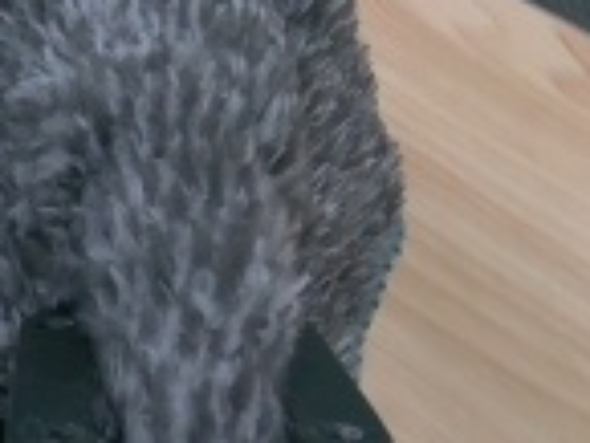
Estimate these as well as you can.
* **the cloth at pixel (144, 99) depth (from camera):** 10.1 centimeters
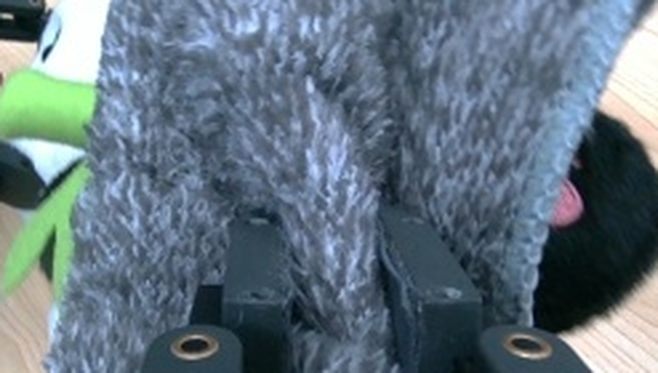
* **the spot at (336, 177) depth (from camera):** 9.6 centimeters
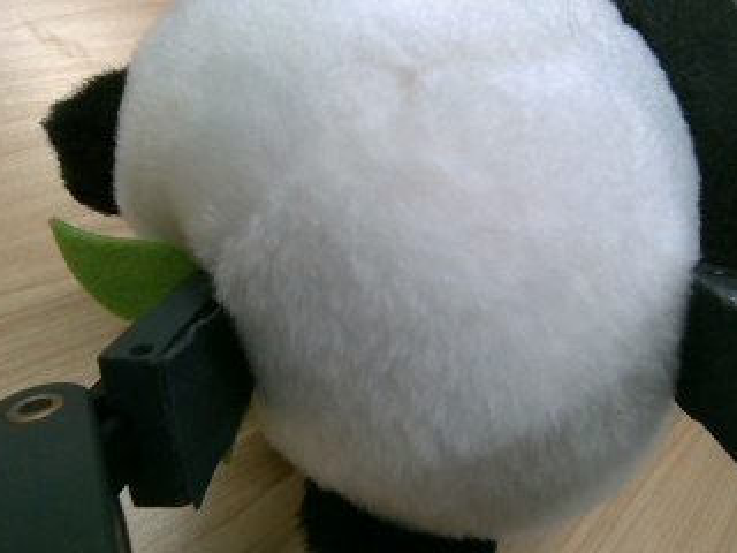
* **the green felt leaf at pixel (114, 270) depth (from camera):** 10.7 centimeters
